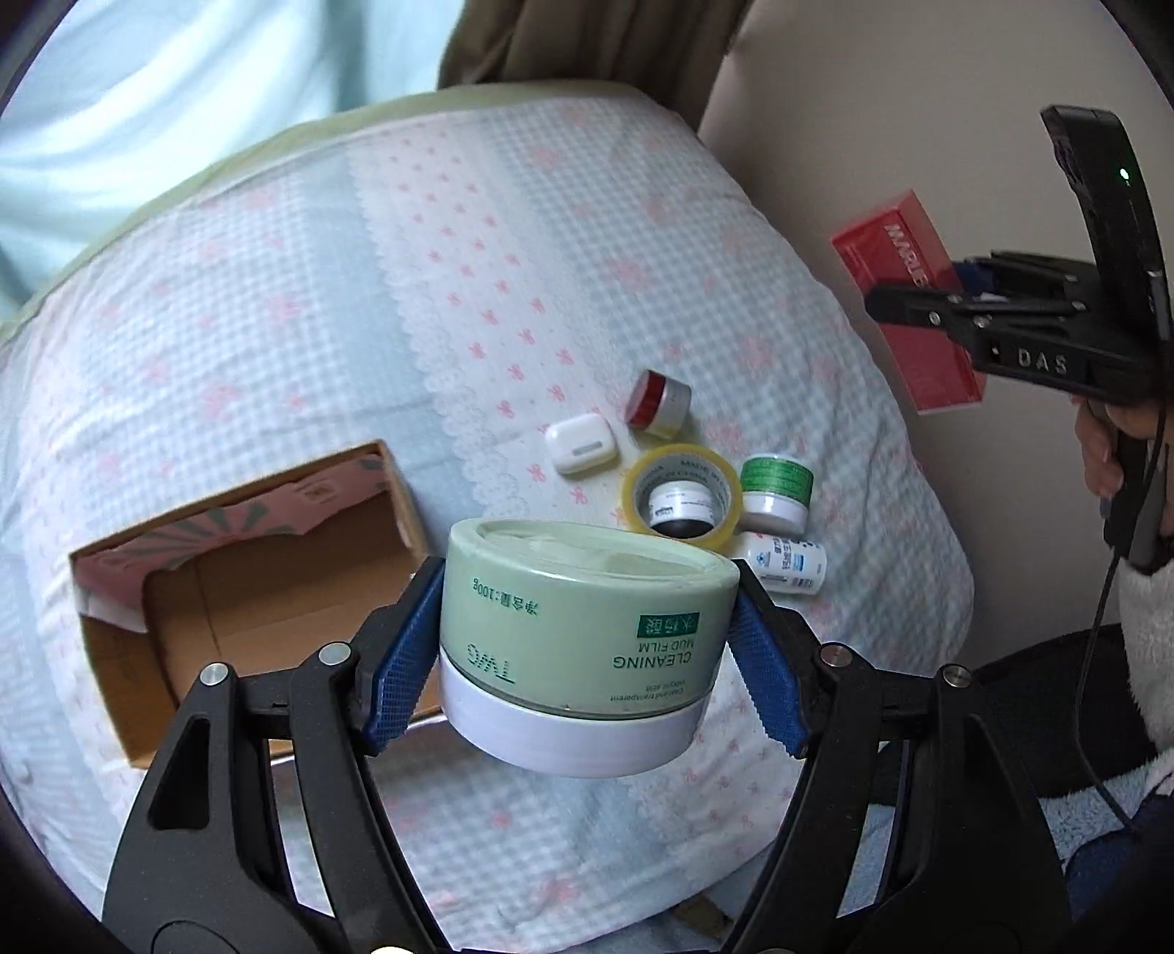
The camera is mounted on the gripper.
Were the two exactly the same model, which would appear tinier in this gripper's view, the pale green jar or the tape roll?
Answer:
the tape roll
Which side edge of the image, right or left, would the open cardboard box near 242,586 reach if pushed sideways along the longest route out?
Answer:
right
